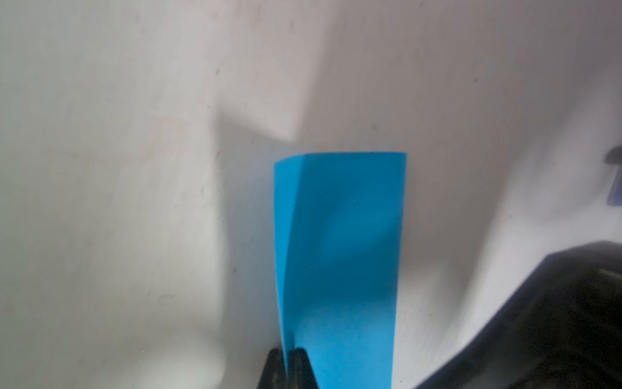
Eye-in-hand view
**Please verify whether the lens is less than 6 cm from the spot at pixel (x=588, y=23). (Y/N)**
N

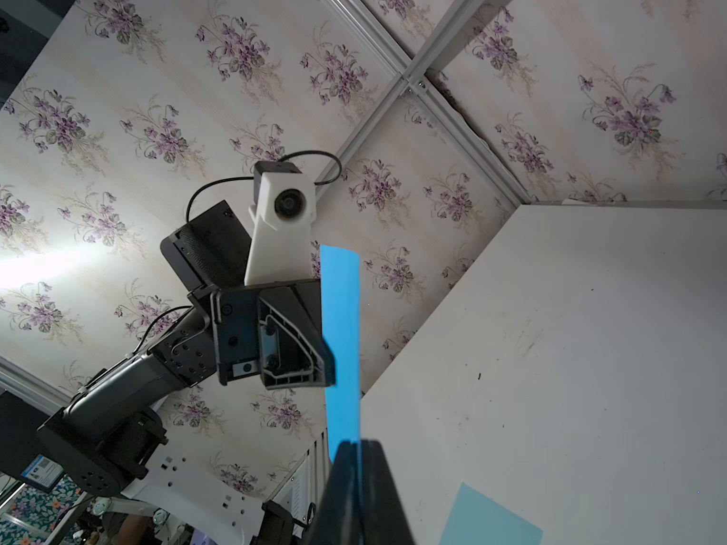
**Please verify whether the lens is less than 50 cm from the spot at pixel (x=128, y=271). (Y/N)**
N

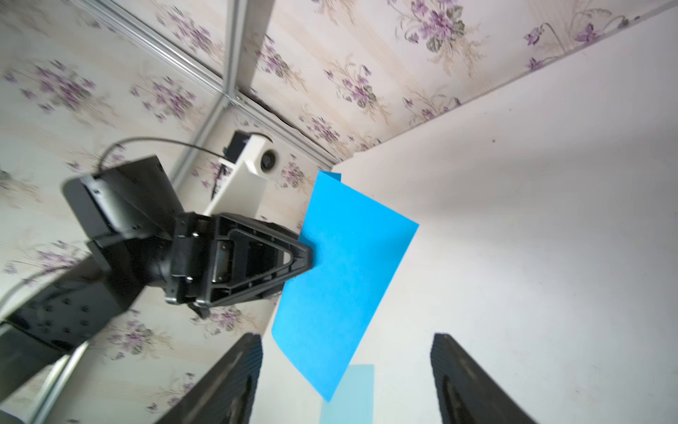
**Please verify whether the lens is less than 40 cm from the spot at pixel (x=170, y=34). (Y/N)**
N

